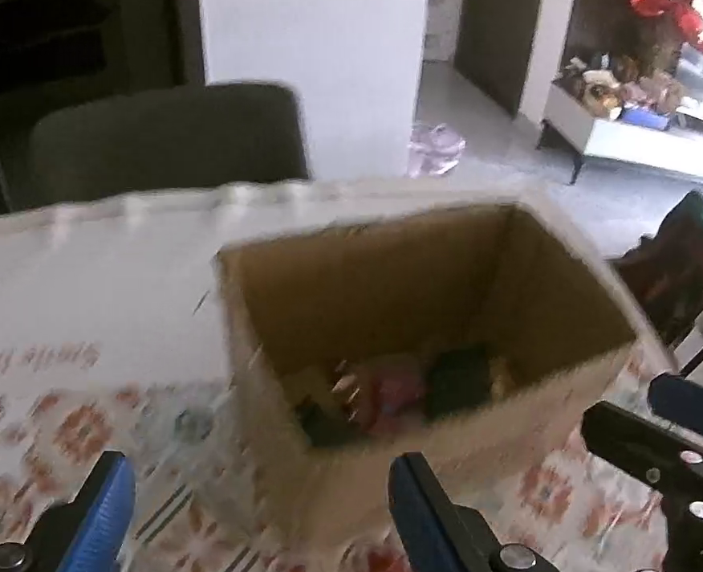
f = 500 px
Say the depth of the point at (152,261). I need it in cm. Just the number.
49.2
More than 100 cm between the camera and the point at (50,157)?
No
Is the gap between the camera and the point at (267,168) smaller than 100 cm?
Yes
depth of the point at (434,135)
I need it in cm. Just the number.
184.3
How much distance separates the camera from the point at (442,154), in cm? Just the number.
175.6
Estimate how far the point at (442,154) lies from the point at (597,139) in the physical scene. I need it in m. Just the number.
0.924
